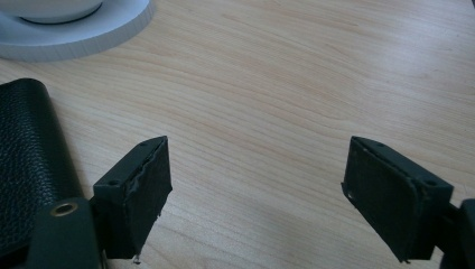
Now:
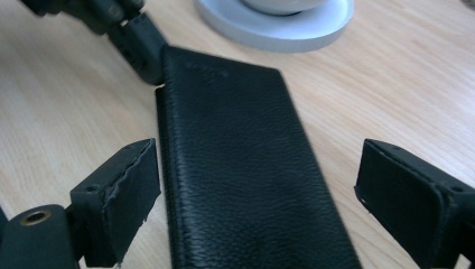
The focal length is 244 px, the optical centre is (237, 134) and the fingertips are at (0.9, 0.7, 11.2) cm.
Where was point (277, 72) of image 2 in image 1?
[29, 80]
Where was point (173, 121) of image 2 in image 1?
out of view
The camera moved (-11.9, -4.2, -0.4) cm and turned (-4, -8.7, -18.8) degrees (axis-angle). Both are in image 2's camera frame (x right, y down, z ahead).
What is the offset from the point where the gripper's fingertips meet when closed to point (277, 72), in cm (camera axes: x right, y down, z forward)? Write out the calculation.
In image 1: (29, 80)
Lens distortion: small
With the camera's turn undone = (29, 80) rotated by (4, 8.7, 18.8) degrees = (109, 14)
Parallax in x = 109 − 277 = -168 px
Pixels from centre = 109 − 237 = -128 px
Depth = (focal length × move right − pixels from centre × move ahead) ÷ parallax = (244 × (-11.9) − (-128) × (-0.4)) ÷ (-168) = (-2903.6 − 51.2) ÷ (-168) = -2954.8 ÷ (-168) = 17.6 cm
Right of the camera = (x − centre x) × depth ÷ focal length = (277 − 237) × 17.6 ÷ 244 = 2.9 cm
Down from the camera = (y − centre y) × depth ÷ focal length = (72 − 134) × 17.6 ÷ 244 = -4.5 cm
From the fingertips = (right, down, depth) − fingertips = (2.9, -4.5, 17.6) − (0.9, 0.7, 11.2) = (2.0, -5.2, 6.4) cm
Would closing now pinch that exact spot? no
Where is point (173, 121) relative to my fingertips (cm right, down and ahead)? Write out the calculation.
In image 1: out of view, so can't triangulate
Depth ≈ 12.5 cm
Right of the camera = (x − centre x) × depth ÷ focal length = (173 − 237) × 12.5 ÷ 244 = -3.3 cm
Down from the camera = (y − centre y) × depth ÷ focal length = (121 − 134) × 12.5 ÷ 244 = -0.7 cm
From the fingertips = (right, down, depth) − fingertips = (-3.3, -0.7, 12.5) − (0.9, 0.7, 11.2) = (-4.2, -1.4, 1.3) cm
Would closing now pinch that exact spot? no
